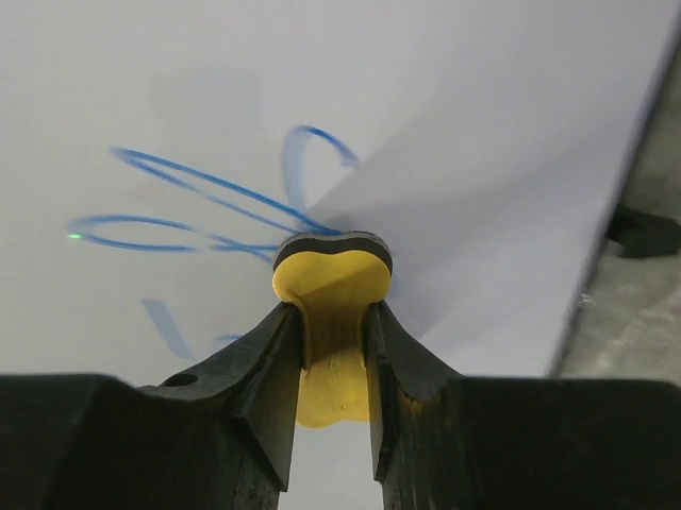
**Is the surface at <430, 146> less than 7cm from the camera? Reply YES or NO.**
NO

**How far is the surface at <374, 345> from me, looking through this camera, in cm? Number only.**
10.1

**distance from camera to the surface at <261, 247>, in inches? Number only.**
6.1

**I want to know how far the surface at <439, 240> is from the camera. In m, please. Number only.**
0.162

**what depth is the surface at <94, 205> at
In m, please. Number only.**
0.144

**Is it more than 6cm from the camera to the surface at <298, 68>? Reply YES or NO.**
YES

